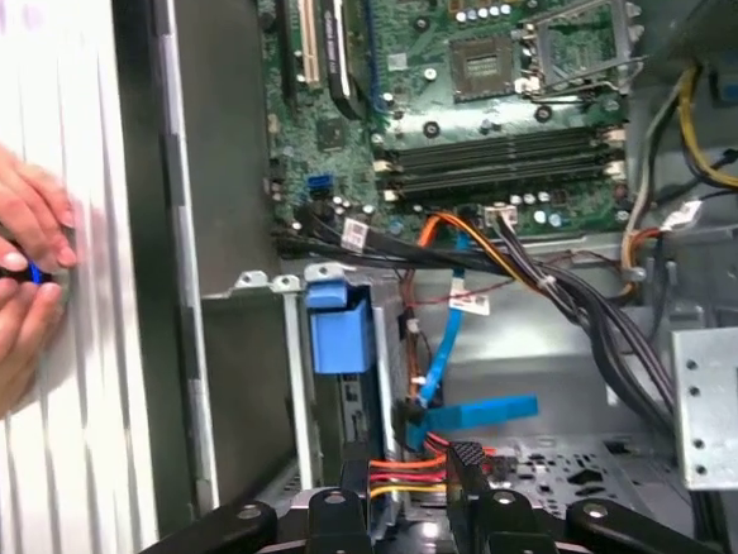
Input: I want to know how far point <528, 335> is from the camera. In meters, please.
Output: approx. 0.355 m
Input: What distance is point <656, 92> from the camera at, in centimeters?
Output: approx. 32.5 cm
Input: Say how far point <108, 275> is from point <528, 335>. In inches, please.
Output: approx. 13.6 in
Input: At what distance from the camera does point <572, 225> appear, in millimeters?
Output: approx. 331 mm
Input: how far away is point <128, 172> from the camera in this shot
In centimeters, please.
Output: approx. 22.0 cm
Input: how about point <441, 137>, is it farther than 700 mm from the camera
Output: nope
